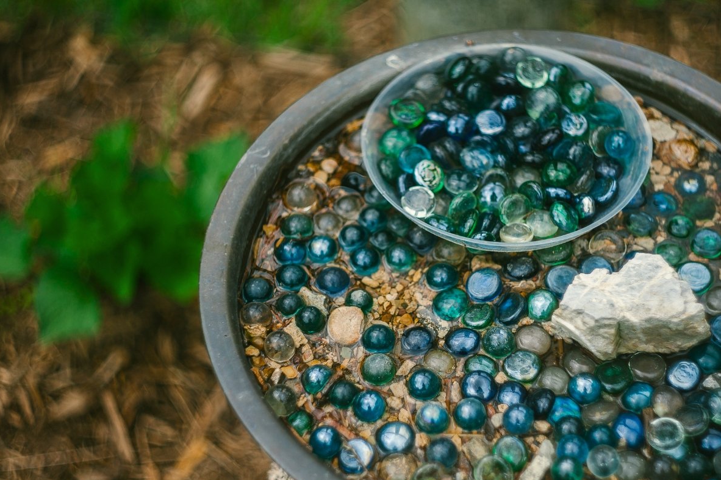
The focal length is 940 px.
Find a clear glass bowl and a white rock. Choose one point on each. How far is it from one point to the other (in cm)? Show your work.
Clear glass bowl: at (550, 56), depth ≈ 55.3 cm
White rock: at (631, 310), depth ≈ 47.3 cm
Gap across the image ≈ 14.9 cm
Depth gap = 55.3 - 47.3 = 8.0 cm
Straight-line distance = sqrt(gap across the image^2 + depth gap^2) = sqrt(14.9^2 + 8.0^2) = 16.9 cm
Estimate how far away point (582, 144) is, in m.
0.528
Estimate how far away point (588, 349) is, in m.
0.493
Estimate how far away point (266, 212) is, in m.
0.545
